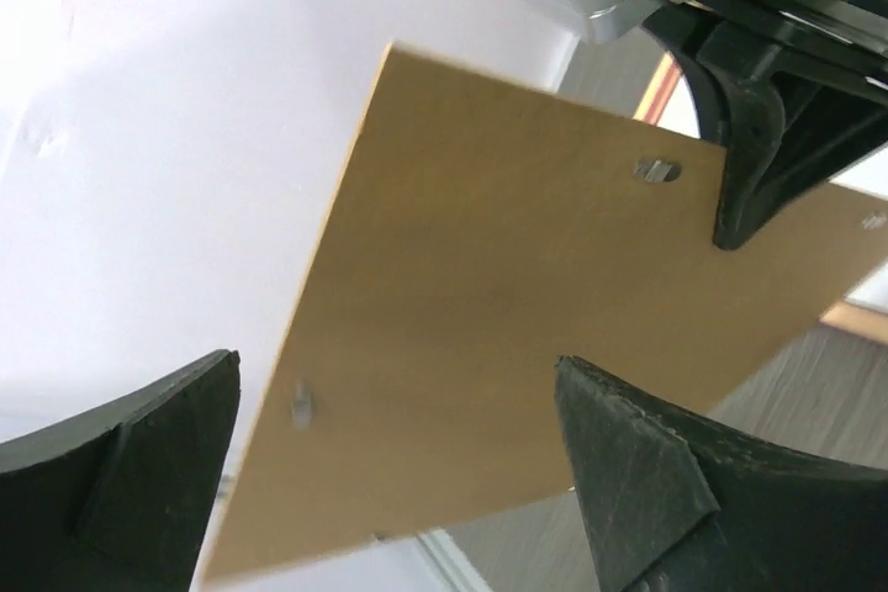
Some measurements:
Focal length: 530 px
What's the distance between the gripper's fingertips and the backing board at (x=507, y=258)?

6.1 centimetres

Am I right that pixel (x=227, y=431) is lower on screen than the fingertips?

yes

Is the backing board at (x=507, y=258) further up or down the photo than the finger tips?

up

